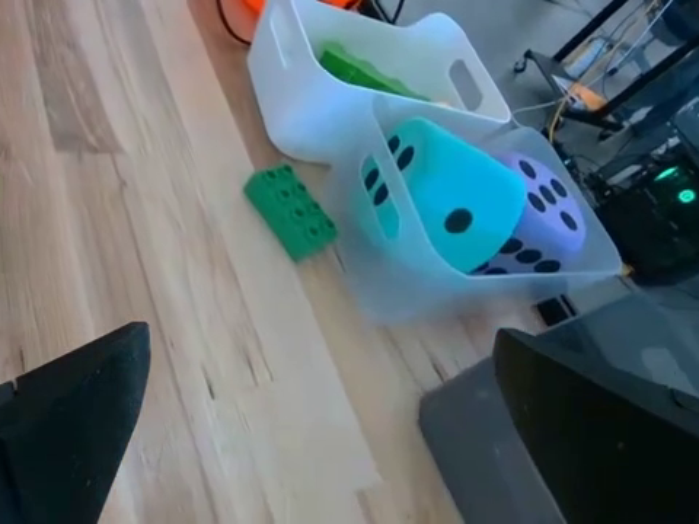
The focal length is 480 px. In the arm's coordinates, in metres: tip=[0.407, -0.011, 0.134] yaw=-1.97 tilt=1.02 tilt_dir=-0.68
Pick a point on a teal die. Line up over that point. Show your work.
Teal die: pixel (465, 189)
Where the gripper would land: (172, 467)
Error right in the image ≈ 0.133 m
Error up in the image ≈ 0.147 m
Image right, in the arm's axes = (cos(yaw), sin(yaw)) = (cos(-1.97), sin(-1.97)) = (-0.389, -0.921)
Image up, in the arm's axes = (-sin(yaw), cos(yaw)) = (0.921, -0.389)
Move = error right × image right + error up × image up = 0.133 × (-0.389, -0.921) + 0.147 × (0.921, -0.389) = (0.084, -0.180) m
Target = tip + move = (0.407, -0.011) + (0.084, -0.180) = (0.491, -0.191) m
Length of the move = √(0.084² + (-0.180)²) = 0.199 m
Lined up to begin with (within 0.02 m)? 0.199 ≥ 0.02, so no
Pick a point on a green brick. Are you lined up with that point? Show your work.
Green brick: pixel (294, 216)
Where the gripper would land: (172, 467)
Error right in the image ≈ 0.054 m
Error up in the image ≈ 0.152 m
Image right, in the arm's axes = (cos(yaw), sin(yaw)) = (cos(-1.97), sin(-1.97)) = (-0.389, -0.921)
Image up, in the arm's axes = (-sin(yaw), cos(yaw)) = (0.921, -0.389)
Move = error right × image right + error up × image up = 0.054 × (-0.389, -0.921) + 0.152 × (0.921, -0.389) = (0.119, -0.109) m
Target = tip + move = (0.407, -0.011) + (0.119, -0.109) = (0.526, -0.120) m
Length of the move = √(0.119² + (-0.109)²) = 0.161 m
Lined up (within 0.02 m)? 0.161 ≥ 0.02, so no
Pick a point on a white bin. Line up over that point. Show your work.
White bin: pixel (420, 53)
Where the gripper would land: (172, 467)
Error right in the image ≈ 0.174 m
Error up in the image ≈ 0.370 m
Image right, in the arm's axes = (cos(yaw), sin(yaw)) = (cos(-1.97), sin(-1.97)) = (-0.389, -0.921)
Image up, in the arm's axes = (-sin(yaw), cos(yaw)) = (0.921, -0.389)
Move = error right × image right + error up × image up = 0.174 × (-0.389, -0.921) + 0.370 × (0.921, -0.389) = (0.273, -0.304) m
Target = tip + move = (0.407, -0.011) + (0.273, -0.304) = (0.680, -0.315) m
Length of the move = √(0.273² + (-0.304)²) = 0.409 m
Lined up to begin with (within 0.02 m)? 0.409 ≥ 0.02, so no
